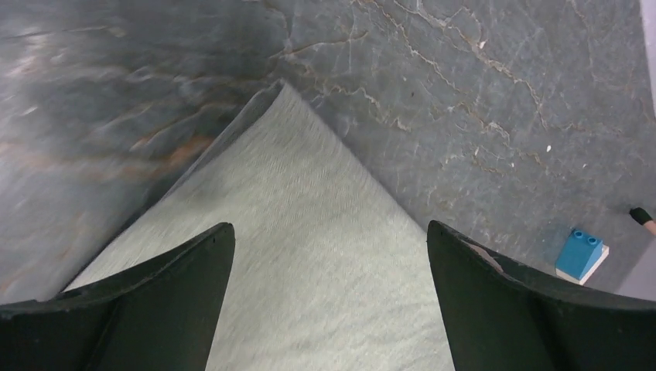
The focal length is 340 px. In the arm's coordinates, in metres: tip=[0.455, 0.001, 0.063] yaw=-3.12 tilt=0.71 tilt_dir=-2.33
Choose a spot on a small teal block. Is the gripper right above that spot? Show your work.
Small teal block: at (584, 245)
Spot straight below the gripper: (287, 194)
Offset right in the image ≈ 0.396 m
Offset up in the image ≈ -0.161 m
Image right, in the arm's axes = (cos(yaw), sin(yaw)) = (cos(-3.12), sin(-3.12)) = (-1.000, -0.022)
Image up, in the arm's axes = (-sin(yaw), cos(yaw)) = (0.022, -1.000)
Move = offset right × image right + offset up × image up = 0.396 × (-1.000, -0.022) + (-0.161) × (0.022, -1.000) = (-0.400, 0.152) m
Target = tip + move = (0.455, 0.001) + (-0.400, 0.152) = (0.055, 0.153) m
Length of the move = √((-0.400)² + 0.152²) = 0.428 m
Lined up (within 0.02 m)? 0.428 ≥ 0.02, so no
